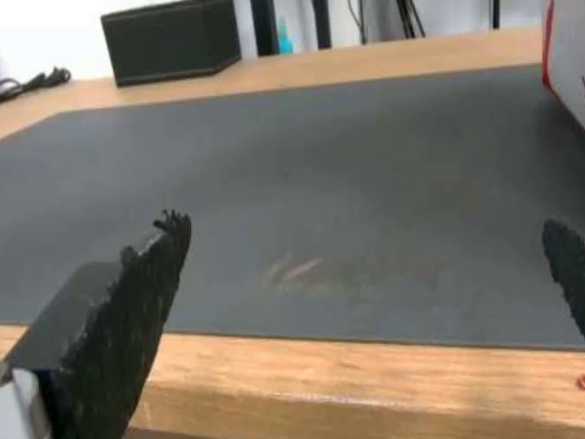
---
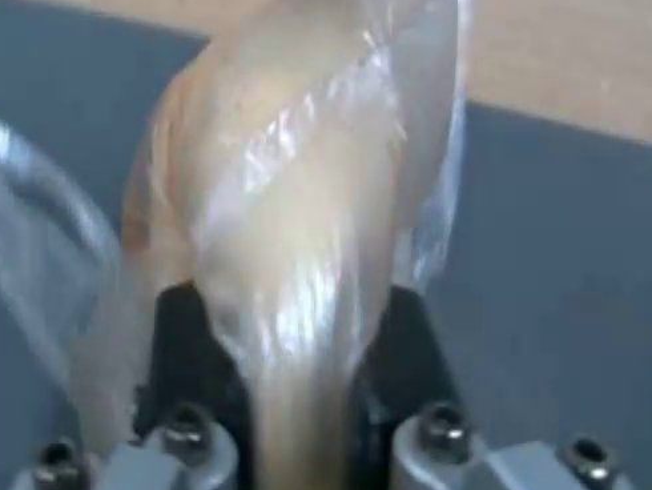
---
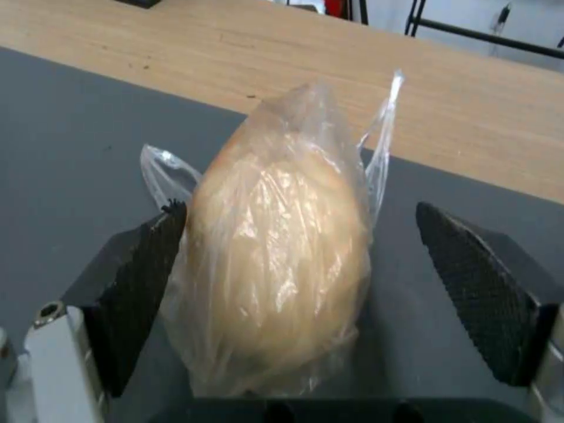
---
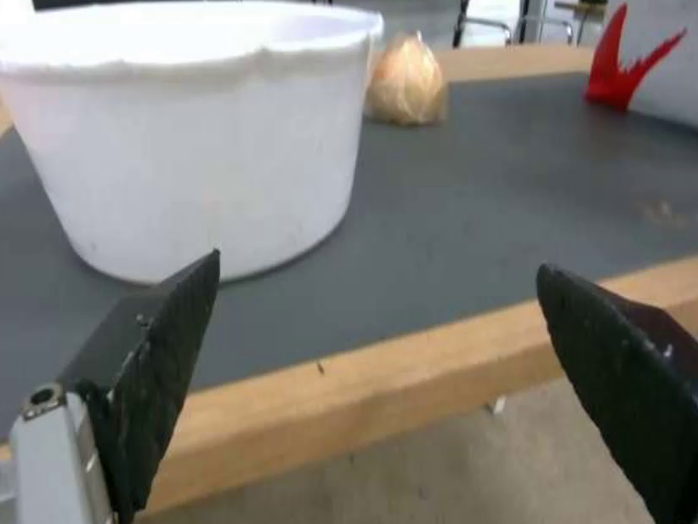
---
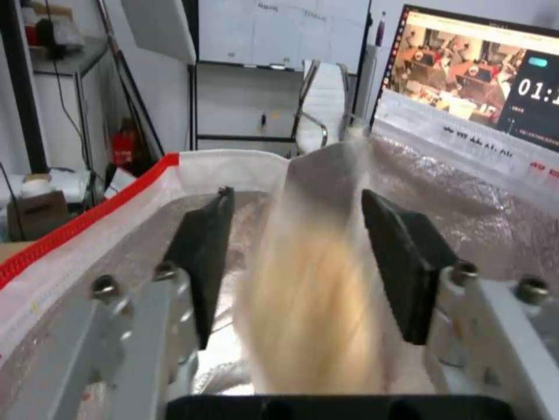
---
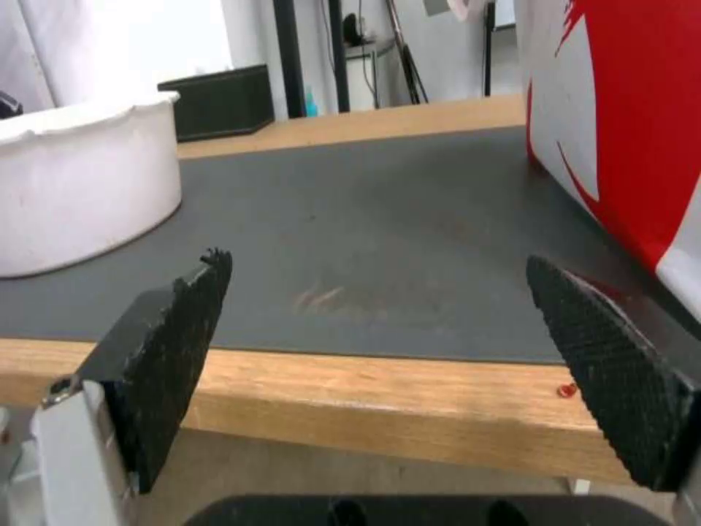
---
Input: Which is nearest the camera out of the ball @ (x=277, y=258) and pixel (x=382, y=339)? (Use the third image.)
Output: Pretty sure it's the ball @ (x=277, y=258).
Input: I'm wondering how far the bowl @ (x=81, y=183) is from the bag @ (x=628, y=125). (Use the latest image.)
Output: approx 38.5 centimeters
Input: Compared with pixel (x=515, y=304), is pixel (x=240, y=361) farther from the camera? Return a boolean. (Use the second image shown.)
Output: False
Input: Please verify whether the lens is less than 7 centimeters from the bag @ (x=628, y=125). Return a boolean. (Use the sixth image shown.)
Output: False
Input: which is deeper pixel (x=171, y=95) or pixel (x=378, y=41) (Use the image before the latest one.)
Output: That would be pixel (x=378, y=41).
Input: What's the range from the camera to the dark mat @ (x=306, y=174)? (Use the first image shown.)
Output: 34.5 centimeters.
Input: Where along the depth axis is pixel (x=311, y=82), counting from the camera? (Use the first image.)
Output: I'd say 59.1 centimeters.
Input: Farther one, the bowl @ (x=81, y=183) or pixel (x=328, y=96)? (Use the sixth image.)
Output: My answer is pixel (x=328, y=96).
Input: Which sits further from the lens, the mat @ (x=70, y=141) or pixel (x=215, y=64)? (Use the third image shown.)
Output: Pixel (x=215, y=64) is the more distant one.
